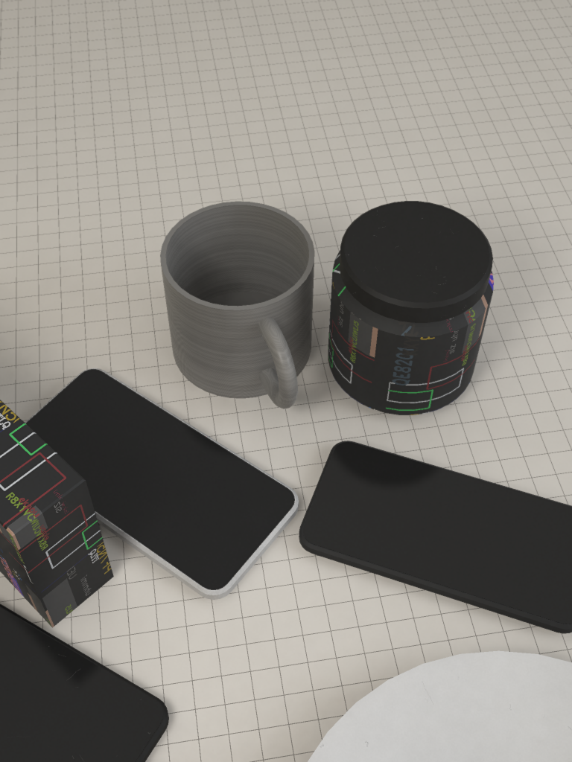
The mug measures 81 millimeters across.
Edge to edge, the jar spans 84 millimeters.
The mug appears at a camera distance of 608 millimeters.
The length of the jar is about 119 millimeters.
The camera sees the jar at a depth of 493 millimeters.
